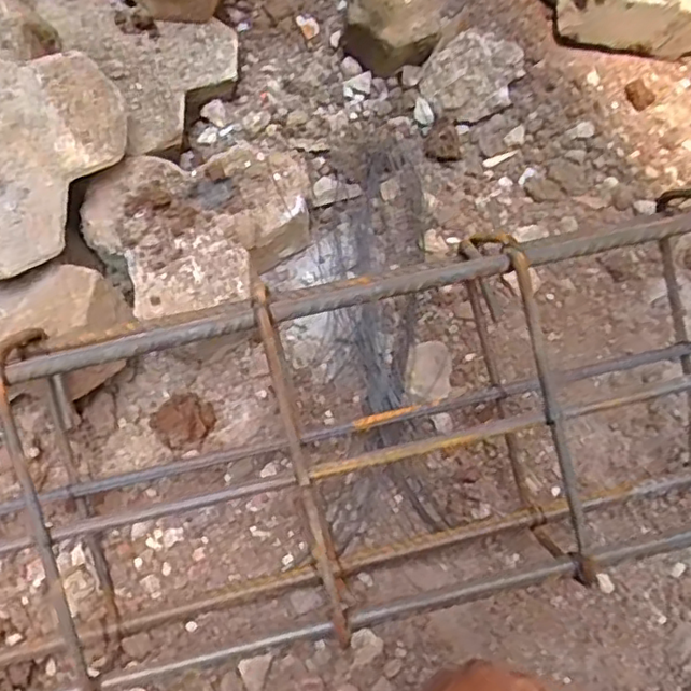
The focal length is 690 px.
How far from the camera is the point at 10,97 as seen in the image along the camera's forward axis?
50.8cm

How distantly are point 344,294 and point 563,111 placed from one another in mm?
469

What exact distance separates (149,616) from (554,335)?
0.422m

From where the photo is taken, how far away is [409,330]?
2.064 ft

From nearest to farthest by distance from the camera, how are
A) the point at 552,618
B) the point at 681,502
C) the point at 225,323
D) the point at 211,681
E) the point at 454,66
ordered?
the point at 225,323 → the point at 211,681 → the point at 552,618 → the point at 681,502 → the point at 454,66

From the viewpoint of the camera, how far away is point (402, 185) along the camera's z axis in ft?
2.283

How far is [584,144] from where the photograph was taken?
73.9 cm

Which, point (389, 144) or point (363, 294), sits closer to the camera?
point (363, 294)

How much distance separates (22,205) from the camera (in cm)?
52.5

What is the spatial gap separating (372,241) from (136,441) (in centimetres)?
28.3

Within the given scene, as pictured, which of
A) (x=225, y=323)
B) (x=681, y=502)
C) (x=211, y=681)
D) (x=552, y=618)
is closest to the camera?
(x=225, y=323)

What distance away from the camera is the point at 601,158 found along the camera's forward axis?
2.410 ft

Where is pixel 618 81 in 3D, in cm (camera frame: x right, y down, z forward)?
(30.9, -30.1, 79.2)

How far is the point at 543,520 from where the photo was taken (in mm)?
554

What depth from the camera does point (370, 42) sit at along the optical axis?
0.722 metres

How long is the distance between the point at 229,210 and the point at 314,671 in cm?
37.1

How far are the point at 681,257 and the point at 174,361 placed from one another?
0.514 metres

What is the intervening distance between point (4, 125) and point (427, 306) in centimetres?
38.1

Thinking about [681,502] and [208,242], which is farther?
[681,502]

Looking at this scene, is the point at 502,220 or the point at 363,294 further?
the point at 502,220

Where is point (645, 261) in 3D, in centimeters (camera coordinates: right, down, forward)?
(29.3, -8.4, 69.3)

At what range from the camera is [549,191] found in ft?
2.342

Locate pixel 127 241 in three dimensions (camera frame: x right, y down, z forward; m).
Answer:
(-0.185, -0.088, 0.579)
